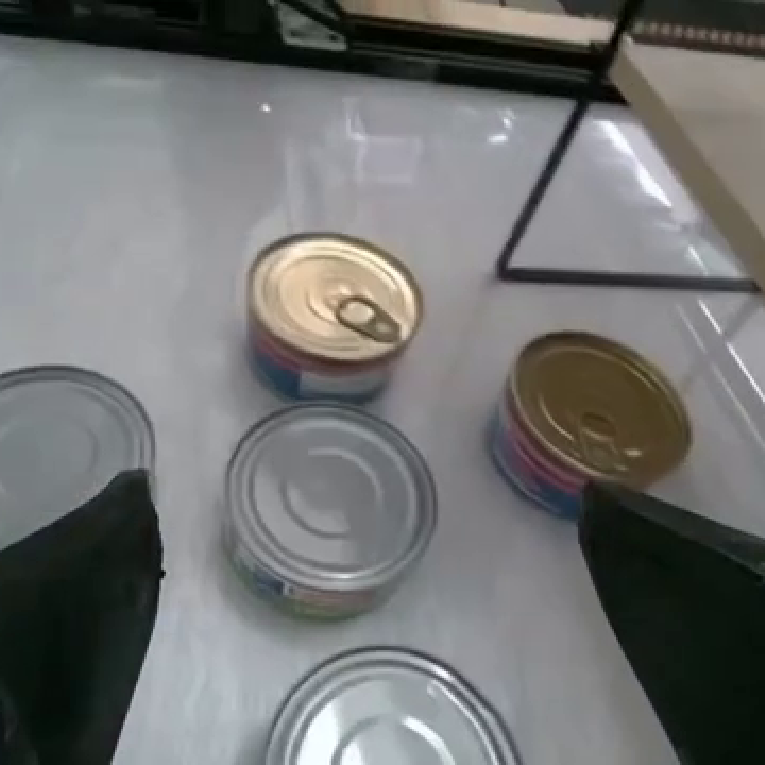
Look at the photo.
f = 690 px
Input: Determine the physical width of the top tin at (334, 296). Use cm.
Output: Just about 8.4 cm.
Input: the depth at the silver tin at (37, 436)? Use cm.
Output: The camera is 27.2 cm from the silver tin at (37, 436).
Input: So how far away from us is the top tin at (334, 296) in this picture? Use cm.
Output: About 33.3 cm.
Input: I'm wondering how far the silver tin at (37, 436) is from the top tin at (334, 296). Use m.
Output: It comes to 0.148 m.
